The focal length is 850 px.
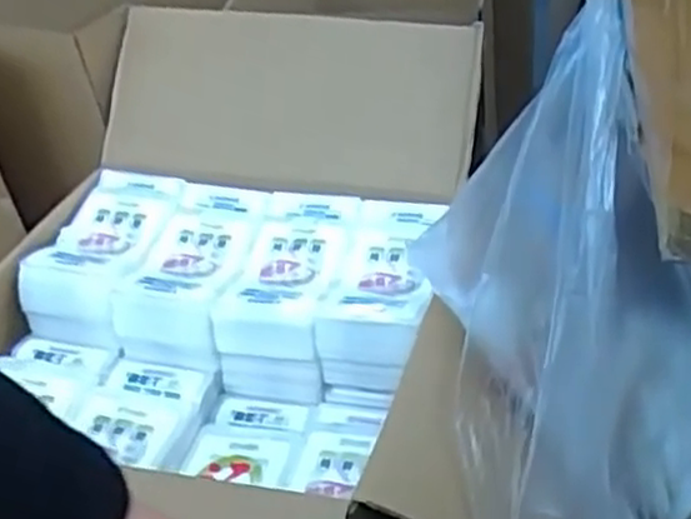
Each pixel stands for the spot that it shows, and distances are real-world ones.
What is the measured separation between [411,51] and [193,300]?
0.424 meters

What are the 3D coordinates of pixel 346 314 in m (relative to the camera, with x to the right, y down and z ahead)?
(0.003, 0.062, 0.973)

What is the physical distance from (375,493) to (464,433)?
9.5cm

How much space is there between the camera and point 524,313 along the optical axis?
2.502 ft

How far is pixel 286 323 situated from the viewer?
99.9cm

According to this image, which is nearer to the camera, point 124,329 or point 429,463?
point 429,463

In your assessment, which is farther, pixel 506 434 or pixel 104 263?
pixel 104 263

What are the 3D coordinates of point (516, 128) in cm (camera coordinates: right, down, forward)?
(14.6, -11.3, 71.6)

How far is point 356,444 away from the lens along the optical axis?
0.973 metres

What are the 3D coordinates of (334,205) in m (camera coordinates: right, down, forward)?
(-0.013, -0.070, 1.123)

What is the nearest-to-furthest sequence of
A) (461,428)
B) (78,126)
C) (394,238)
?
(461,428), (394,238), (78,126)

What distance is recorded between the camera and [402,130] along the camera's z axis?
1.159m

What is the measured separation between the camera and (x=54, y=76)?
133.5 cm

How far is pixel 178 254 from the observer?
44.80 inches

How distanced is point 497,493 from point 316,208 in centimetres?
49.2

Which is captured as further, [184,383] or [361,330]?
[184,383]

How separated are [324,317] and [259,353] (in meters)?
0.108

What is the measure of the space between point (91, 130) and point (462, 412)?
791 millimetres

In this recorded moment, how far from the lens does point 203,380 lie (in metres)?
1.068

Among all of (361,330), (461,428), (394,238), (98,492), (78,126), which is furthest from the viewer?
(78,126)

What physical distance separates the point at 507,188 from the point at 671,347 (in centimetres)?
21.0

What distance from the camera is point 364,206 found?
1.104 metres

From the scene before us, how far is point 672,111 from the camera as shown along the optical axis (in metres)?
0.483
